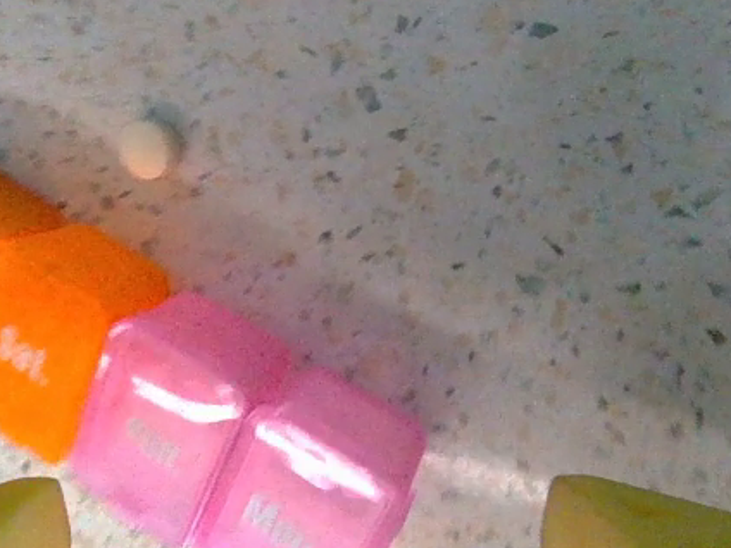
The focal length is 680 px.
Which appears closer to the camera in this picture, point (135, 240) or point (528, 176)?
point (528, 176)

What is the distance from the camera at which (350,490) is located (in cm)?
10.7

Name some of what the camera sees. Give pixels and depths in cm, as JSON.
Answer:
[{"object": "containers", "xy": [154, 417], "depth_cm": 11.4}]

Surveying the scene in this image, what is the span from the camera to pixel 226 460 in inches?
4.42

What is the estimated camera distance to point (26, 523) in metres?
0.077

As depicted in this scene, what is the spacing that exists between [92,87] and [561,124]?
0.087 meters

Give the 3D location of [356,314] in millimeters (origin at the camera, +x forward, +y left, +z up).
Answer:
(123, 2, -7)

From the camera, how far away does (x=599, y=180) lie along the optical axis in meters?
0.105

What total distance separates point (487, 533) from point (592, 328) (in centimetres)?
4.4

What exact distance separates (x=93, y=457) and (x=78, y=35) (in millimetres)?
81

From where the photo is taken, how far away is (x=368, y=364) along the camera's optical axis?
12.5 centimetres

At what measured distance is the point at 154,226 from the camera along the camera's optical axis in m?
0.131

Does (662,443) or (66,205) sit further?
(66,205)

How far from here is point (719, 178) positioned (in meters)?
0.101

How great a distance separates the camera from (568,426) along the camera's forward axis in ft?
0.384

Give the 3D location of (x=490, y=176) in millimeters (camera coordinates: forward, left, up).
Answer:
(110, -20, 16)

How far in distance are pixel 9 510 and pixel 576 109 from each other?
0.094 m
